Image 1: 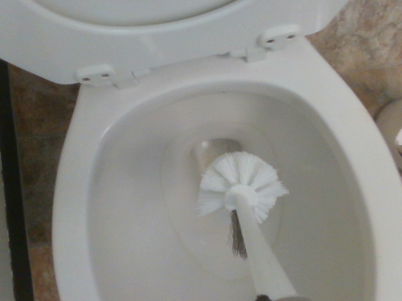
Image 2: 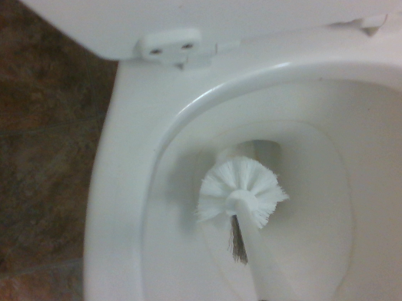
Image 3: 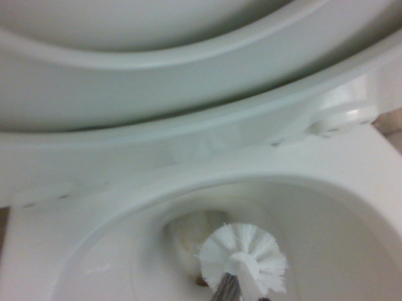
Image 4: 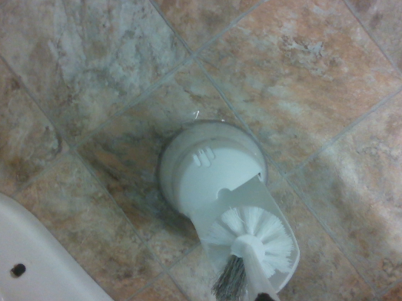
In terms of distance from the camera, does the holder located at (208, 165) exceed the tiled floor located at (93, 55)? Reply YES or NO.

NO

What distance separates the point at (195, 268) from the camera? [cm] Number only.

61.5

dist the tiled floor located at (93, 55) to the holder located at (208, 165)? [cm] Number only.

25.5

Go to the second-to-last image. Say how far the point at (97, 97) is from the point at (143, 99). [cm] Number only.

2.1

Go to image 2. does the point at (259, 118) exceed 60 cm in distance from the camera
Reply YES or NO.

NO

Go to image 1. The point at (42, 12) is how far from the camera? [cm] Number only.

36.7

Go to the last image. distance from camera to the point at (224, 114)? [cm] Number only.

60.5

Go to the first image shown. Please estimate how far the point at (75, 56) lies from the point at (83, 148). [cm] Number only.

11.4

